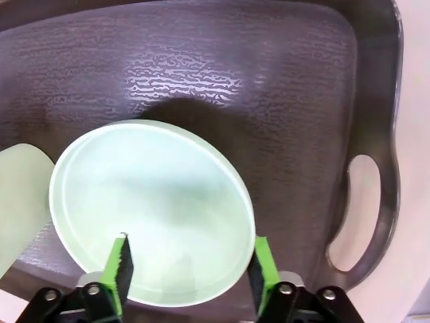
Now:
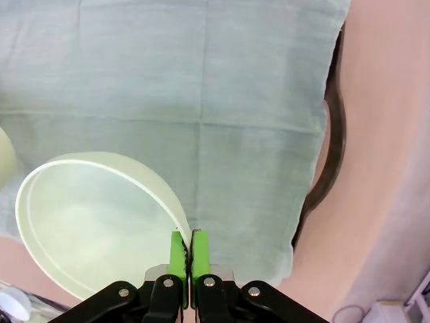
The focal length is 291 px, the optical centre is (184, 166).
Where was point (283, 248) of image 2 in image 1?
out of view
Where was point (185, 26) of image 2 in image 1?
[185, 66]
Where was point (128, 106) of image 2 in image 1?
hidden
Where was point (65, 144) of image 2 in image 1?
hidden
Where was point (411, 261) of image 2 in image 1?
out of view
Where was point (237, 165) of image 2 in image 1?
hidden
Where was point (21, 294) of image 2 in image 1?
out of view
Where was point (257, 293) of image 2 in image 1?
on the gripper
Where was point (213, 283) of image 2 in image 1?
on the gripper
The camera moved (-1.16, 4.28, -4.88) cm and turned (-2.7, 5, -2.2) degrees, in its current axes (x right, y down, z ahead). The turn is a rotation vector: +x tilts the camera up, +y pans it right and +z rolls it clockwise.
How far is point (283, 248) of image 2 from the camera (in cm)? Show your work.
In image 1: out of view, so can't triangulate
Depth ≈ 25.7 cm
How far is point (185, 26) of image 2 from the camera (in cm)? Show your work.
In image 1: (185, 66)
Lens distortion: too large to triangulate
Depth ≈ 20.7 cm
